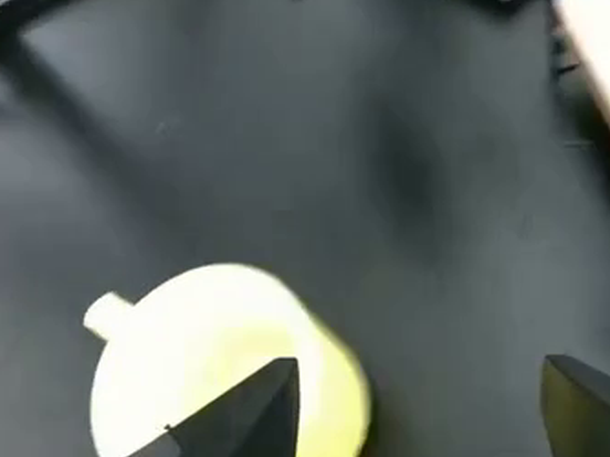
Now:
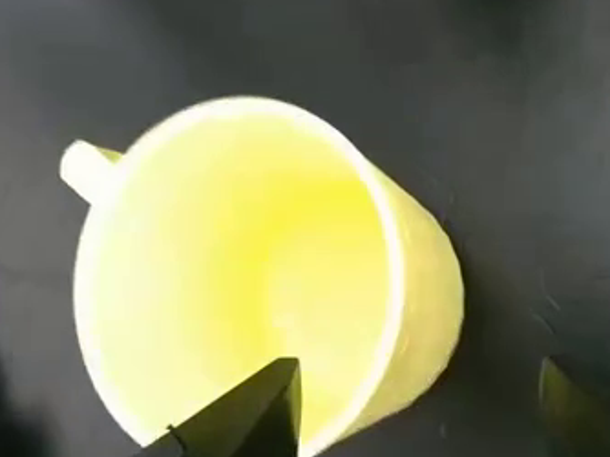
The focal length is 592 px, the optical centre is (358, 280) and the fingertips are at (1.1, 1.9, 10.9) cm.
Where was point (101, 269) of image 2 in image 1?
[114, 381]
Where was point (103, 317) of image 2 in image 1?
[114, 413]
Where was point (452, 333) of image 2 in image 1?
[360, 430]
